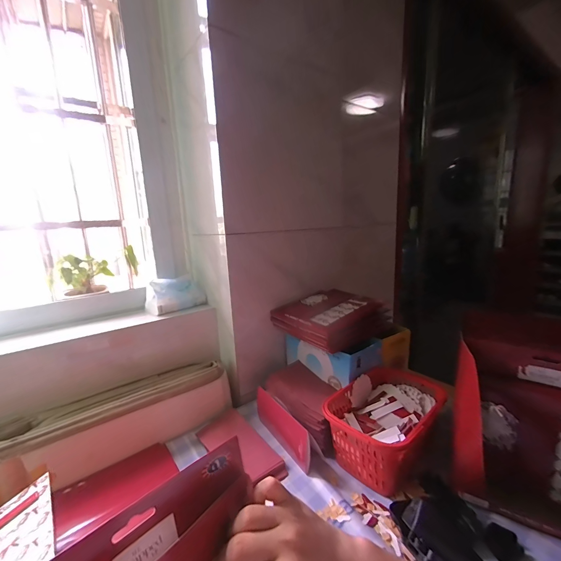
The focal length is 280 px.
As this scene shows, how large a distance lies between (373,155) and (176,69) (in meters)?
0.772

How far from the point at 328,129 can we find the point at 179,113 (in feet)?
1.300

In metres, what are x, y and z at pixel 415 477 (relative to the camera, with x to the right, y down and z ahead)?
(0.229, 0.334, 0.477)

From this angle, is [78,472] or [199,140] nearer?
[78,472]

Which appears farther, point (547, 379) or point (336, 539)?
point (547, 379)

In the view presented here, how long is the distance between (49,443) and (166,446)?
192 millimetres

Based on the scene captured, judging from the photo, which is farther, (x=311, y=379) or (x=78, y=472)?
(x=311, y=379)

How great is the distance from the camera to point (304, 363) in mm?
698

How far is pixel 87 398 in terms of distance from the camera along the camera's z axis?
55.1 cm

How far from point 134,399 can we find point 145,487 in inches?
5.81

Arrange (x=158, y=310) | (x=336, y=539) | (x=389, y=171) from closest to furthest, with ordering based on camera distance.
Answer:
1. (x=336, y=539)
2. (x=158, y=310)
3. (x=389, y=171)

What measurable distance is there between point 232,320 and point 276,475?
0.318 m

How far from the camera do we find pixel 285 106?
2.455ft

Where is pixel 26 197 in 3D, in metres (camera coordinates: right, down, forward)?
(-0.744, -0.243, 0.824)

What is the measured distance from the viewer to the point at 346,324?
0.605 m

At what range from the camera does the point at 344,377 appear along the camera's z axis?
23.48 inches

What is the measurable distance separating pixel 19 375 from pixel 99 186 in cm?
59.6

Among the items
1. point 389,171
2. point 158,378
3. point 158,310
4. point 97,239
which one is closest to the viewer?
point 158,378

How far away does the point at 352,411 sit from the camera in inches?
21.10

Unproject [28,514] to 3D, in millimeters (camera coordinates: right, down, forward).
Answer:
(-329, 306, 368)

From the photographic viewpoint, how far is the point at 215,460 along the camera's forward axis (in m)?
0.258

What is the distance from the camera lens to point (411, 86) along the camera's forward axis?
4.181 feet

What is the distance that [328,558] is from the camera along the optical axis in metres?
0.229
